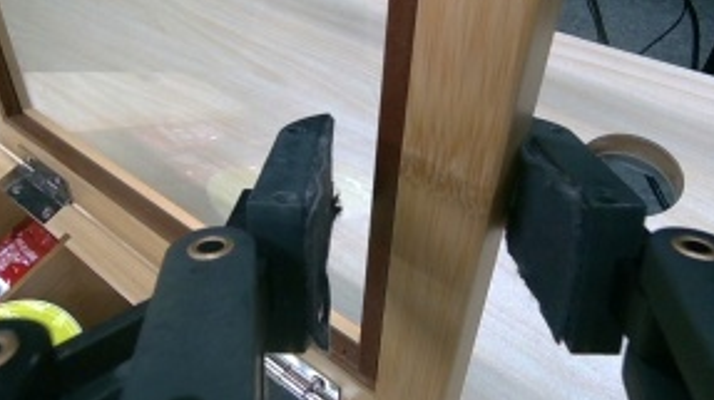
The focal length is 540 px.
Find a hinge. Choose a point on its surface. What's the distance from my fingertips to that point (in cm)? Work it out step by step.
Where the fingertips would meet: pixel (415, 153), depth: about 11.2 cm
Hinge: pixel (38, 190), depth: about 22.0 cm
Ahead = object depth - fingertip depth = 22.0 - 11.2 = 10.8 cm
Right of the fingertips: about -14.6 cm
Down from the fingertips: about 2.2 cm
Straight-line distance = sqrt(ahead^2 + right^2 + down^2) = sqrt(10.8^2 + (-14.6)^2 + 2.2^2) = 18.3 cm
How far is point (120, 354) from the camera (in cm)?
6.4
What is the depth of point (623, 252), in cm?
7.0
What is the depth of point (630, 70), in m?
0.313
